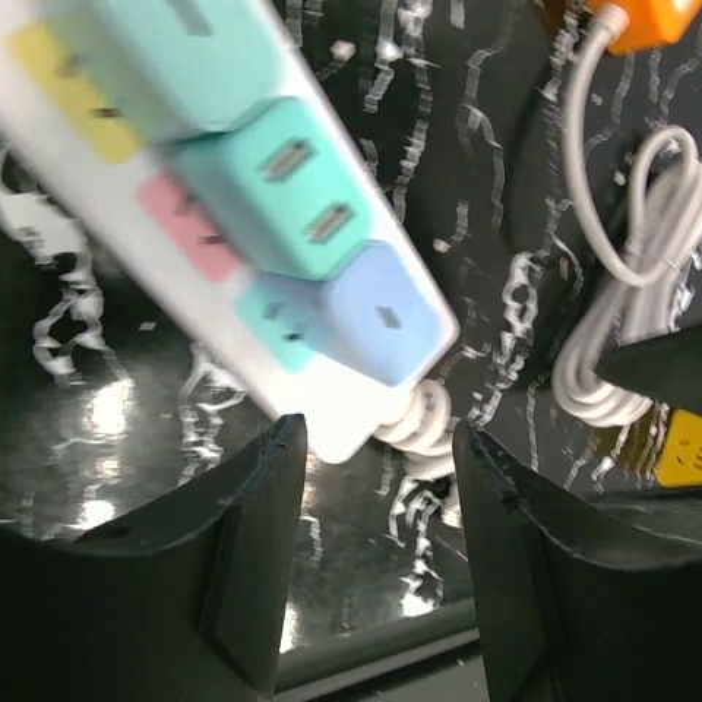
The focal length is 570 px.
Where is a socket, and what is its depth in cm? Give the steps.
Position in the image: (274, 182)
Endpoints: (240, 131), (327, 276)
Size in the image = √((327 − 240)² + (276 − 131)²) = 169 px
Actual size ≈ 3.9 cm
Depth = focal length × actual size ÷ size in the image = 570 × 3.9 ÷ 169 = 13.2 cm
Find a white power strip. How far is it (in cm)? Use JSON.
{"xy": [91, 161], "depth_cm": 14.6}
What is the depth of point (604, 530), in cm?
7.7
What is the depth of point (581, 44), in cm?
27.9
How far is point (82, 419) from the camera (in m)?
0.187
